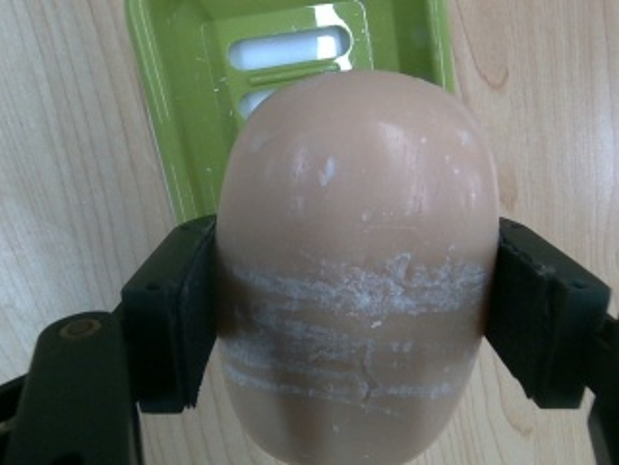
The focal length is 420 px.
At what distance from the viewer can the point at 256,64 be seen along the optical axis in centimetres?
13.8

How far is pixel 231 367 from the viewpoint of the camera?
81mm

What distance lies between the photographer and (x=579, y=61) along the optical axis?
16.7 cm

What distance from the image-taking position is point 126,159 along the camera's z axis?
0.153 metres

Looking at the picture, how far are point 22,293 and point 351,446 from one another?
14.2 cm

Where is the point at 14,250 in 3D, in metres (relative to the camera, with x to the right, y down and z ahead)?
(-0.107, 0.007, 0.155)

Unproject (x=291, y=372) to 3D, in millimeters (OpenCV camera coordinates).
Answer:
(-3, 24, 73)

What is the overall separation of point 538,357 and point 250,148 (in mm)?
61

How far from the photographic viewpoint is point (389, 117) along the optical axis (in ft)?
0.211

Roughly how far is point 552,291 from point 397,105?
40 millimetres

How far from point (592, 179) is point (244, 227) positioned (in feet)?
0.565

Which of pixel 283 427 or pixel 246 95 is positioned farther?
pixel 246 95

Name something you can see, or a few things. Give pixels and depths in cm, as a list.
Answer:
- soap (358, 262): 6.5 cm

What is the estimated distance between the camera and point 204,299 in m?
0.076

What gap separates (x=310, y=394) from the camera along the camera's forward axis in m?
0.073

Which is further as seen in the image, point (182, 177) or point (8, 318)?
point (8, 318)

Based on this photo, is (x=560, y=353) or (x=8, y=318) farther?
(x=8, y=318)

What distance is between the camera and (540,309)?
0.070m
